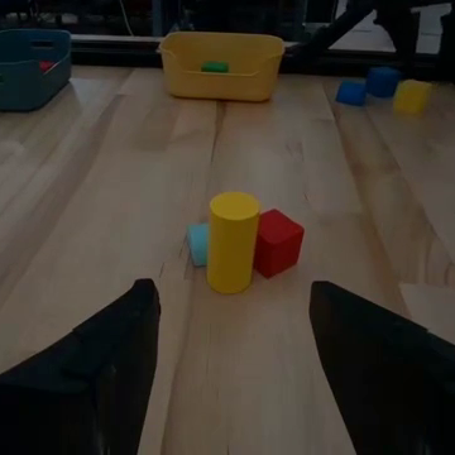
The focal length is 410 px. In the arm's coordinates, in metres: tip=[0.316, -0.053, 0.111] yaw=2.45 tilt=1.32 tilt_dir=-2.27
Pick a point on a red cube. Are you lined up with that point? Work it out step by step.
Red cube: pixel (278, 243)
Going straight down, the gripper lands: below the picture
Offset right in the picture ≈ 0.039 m
Offset up in the picture ≈ 0.127 m
Picture right, in the arm's axes = (cos(yaw), sin(yaw)) = (cos(2.45), sin(2.45)) = (-0.770, 0.638)
Picture up, in the arm's axes = (-sin(yaw), cos(yaw)) = (-0.638, -0.770)
Move = offset right · picture right + offset up · picture up = 0.039 · (-0.770, 0.638) + 0.127 · (-0.638, -0.770) = (-0.111, -0.073) m
New position = tip + move = (0.316, -0.053) + (-0.111, -0.073) = (0.205, -0.126) m
Length of the move = √((-0.111)² + (-0.073)²) = 0.133 m
Lined up (within 0.02 m)? 0.133 ≥ 0.02, so no
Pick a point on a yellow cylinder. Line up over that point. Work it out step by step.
Yellow cylinder: pixel (231, 240)
Going straight down, the gripper lands: below the picture
Offset right in the picture ≈ 0.008 m
Offset up in the picture ≈ 0.110 m
Picture right, in the arm's axes = (cos(yaw), sin(yaw)) = (cos(2.45), sin(2.45)) = (-0.770, 0.638)
Picture up, in the arm's axes = (-sin(yaw), cos(yaw)) = (-0.638, -0.770)
Move = offset right · picture right + offset up · picture up = 0.008 · (-0.770, 0.638) + 0.110 · (-0.638, -0.770) = (-0.076, -0.080) m
New position = tip + move = (0.316, -0.053) + (-0.076, -0.080) = (0.240, -0.133) m
Length of the move = √((-0.076)² + (-0.080)²) = 0.110 m
Lined up already (within 0.02 m)? 0.110 ≥ 0.02, so no
